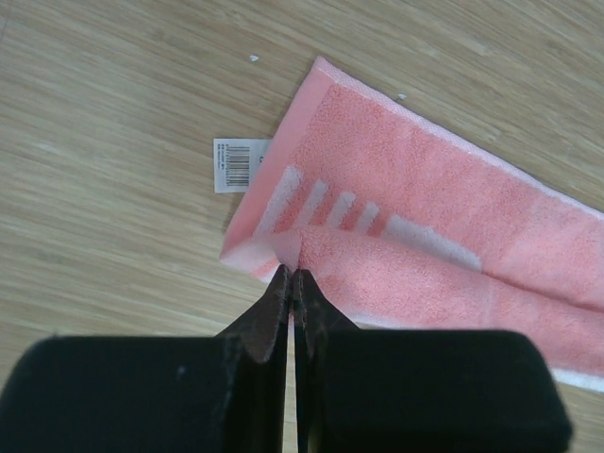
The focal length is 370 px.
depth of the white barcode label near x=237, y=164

Roughly 20.6 centimetres.

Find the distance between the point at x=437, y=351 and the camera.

Roughly 3.4 centimetres.

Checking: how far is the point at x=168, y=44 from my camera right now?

Roughly 17.9 centimetres.

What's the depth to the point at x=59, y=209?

Roughly 20.3 centimetres.

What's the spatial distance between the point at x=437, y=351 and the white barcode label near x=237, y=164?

Roughly 18.5 centimetres.

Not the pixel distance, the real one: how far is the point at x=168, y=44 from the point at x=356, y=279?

Roughly 15.5 centimetres.

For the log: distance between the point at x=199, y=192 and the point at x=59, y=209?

Roughly 7.7 centimetres.

